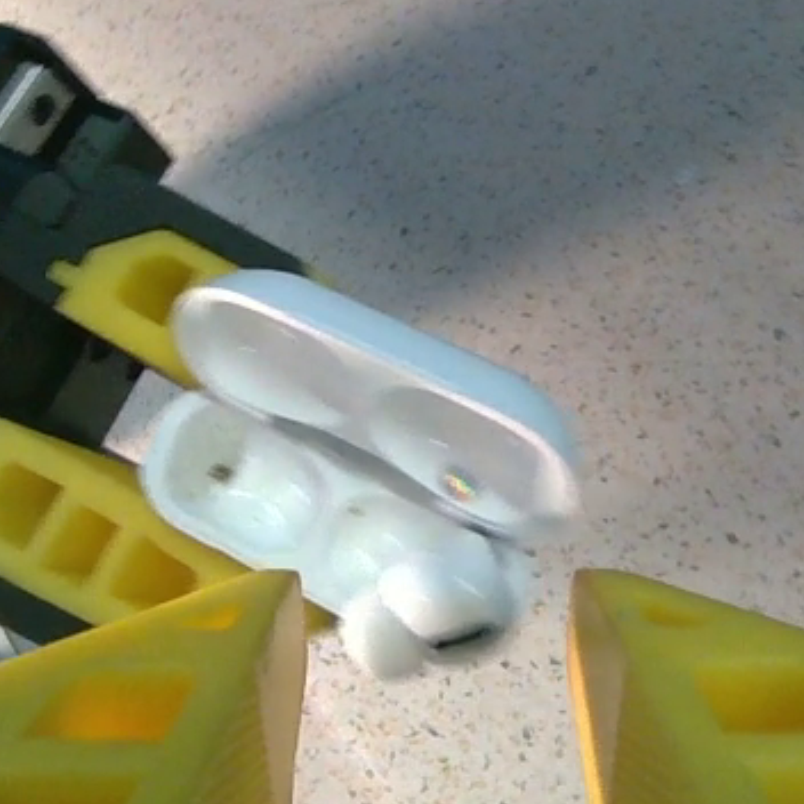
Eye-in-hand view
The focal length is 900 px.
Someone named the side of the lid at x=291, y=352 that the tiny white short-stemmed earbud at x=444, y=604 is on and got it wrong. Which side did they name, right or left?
Left
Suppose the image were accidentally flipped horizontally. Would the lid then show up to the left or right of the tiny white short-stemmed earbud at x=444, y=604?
Right
